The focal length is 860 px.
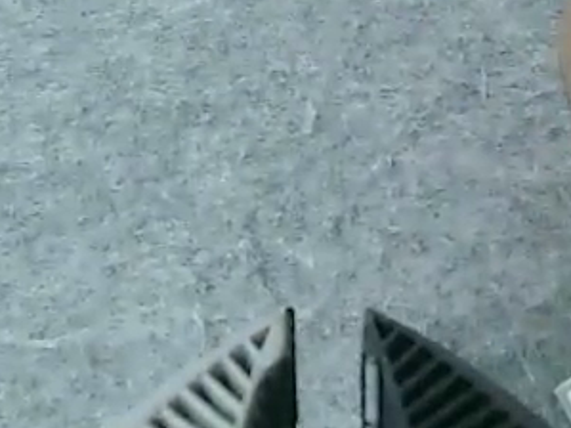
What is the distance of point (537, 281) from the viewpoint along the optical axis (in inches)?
10.57

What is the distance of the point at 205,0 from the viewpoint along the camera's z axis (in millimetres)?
365

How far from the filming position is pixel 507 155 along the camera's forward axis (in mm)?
298

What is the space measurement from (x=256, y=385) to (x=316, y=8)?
26.8cm

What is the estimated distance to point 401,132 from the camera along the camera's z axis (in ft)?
1.017

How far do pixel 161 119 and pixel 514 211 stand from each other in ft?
0.443

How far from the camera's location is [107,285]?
0.289m

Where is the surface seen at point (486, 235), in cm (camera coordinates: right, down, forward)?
(6.6, 0.7, 28.0)

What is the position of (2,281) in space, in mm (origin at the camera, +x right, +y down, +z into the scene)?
(-91, 22, 296)

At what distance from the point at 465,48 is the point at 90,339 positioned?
0.175 m

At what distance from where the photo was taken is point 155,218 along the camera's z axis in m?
0.301

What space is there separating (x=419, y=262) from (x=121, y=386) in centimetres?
9.9

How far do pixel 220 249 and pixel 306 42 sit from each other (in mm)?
100

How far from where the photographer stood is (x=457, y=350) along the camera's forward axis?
0.259 metres

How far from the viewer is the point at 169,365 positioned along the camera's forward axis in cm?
26.9

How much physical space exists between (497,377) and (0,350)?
153 mm

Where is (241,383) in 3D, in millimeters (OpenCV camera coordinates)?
(-5, 21, 110)

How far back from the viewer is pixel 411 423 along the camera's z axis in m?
0.105
